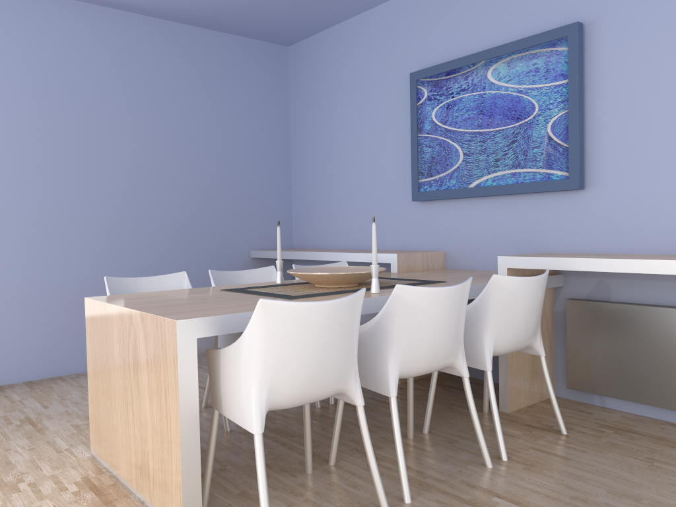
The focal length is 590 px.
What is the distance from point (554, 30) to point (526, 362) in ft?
6.08

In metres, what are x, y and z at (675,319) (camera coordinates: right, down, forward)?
(1.63, 0.32, 2.83)

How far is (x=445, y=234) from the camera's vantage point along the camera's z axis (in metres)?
4.02

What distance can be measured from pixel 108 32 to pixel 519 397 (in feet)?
12.5

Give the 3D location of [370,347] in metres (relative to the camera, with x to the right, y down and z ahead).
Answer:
(0.13, 0.37, 2.29)

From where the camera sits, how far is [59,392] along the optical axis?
3752mm

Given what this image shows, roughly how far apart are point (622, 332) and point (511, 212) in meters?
0.97

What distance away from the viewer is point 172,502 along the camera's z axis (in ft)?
6.46

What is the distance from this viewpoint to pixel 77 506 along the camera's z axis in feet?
7.08

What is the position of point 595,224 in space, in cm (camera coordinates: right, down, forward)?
(141, -16, 320)

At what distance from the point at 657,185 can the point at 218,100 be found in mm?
3429

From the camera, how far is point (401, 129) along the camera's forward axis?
4313mm

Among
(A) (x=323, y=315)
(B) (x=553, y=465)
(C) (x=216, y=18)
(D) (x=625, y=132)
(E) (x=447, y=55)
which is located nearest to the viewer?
(A) (x=323, y=315)

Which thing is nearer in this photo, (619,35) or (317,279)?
(317,279)

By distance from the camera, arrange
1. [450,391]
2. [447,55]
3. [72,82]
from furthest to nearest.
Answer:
[72,82] > [447,55] > [450,391]

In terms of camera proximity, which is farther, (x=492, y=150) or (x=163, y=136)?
(x=163, y=136)

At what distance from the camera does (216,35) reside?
16.1 feet

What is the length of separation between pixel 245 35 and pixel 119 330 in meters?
3.51

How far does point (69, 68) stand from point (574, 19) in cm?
337

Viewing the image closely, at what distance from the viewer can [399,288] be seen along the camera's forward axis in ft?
7.13

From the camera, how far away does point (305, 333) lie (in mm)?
1862

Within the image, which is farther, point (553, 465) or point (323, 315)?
point (553, 465)

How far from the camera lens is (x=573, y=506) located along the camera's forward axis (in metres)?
2.07
